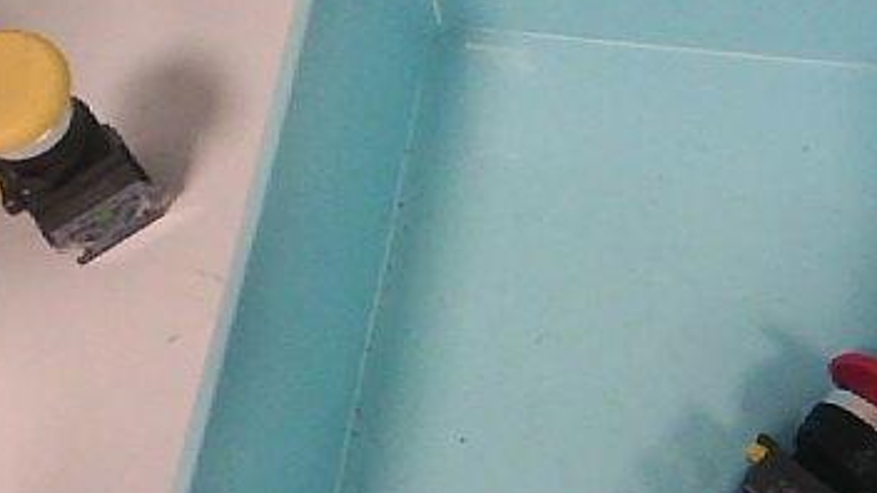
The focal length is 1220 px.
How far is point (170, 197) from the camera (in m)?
0.41
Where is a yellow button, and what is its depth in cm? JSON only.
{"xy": [1, 90], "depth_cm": 34.0}
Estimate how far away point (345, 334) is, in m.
0.37
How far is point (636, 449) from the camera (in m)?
0.37
